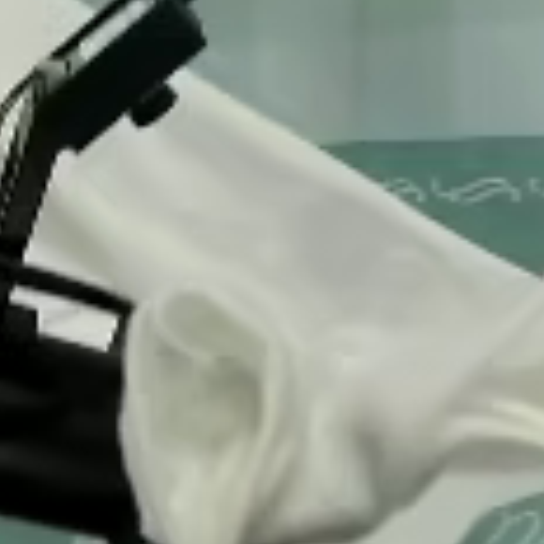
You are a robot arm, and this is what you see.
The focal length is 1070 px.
Query: depth of the surface at (466, 2)
I need it in centimetres. Format: JSON
Result: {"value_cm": 41.9}
Query: depth of the surface at (236, 44)
I need it in centimetres. Format: JSON
Result: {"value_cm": 45.9}
Query: depth of the surface at (480, 199)
I need it in centimetres. Format: JSON
Result: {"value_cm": 41.5}
